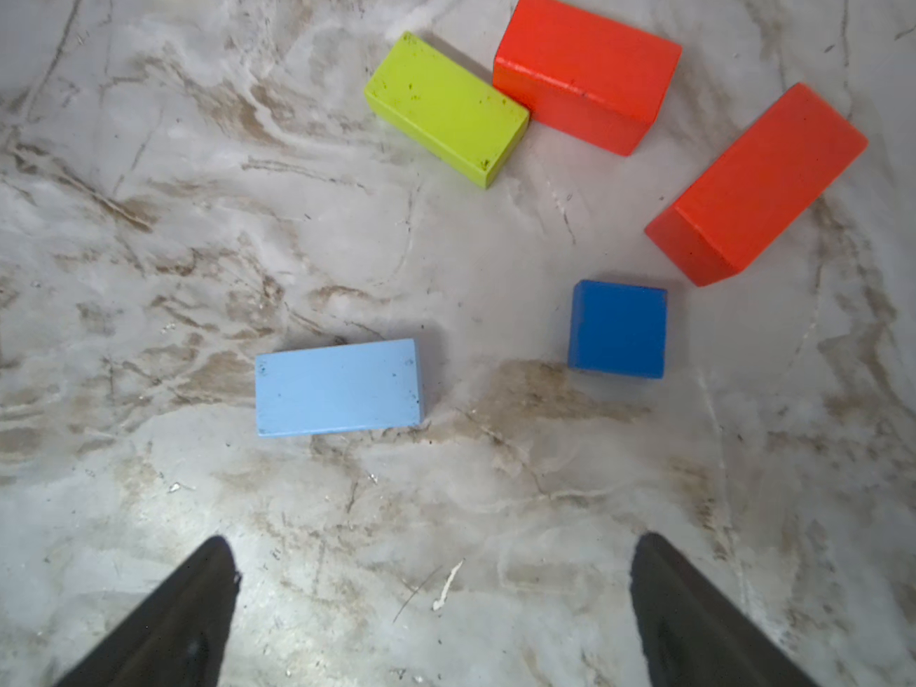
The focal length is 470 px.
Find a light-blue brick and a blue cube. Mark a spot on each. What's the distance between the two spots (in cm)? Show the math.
Light-blue brick: at (338, 388), depth: about 17.1 cm
Blue cube: at (617, 328), depth: about 16.6 cm
Difference in the image plane: about 10.1 cm
Depth difference = 17.1 - 16.6 = 0.5 cm
Straight-line distance = sqrt(difference in the image plane^2 + depth difference^2) = sqrt(10.1^2 + 0.5^2) = 10.1 cm
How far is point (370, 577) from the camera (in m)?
0.174
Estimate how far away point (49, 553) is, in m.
0.185
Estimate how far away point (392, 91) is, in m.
0.186
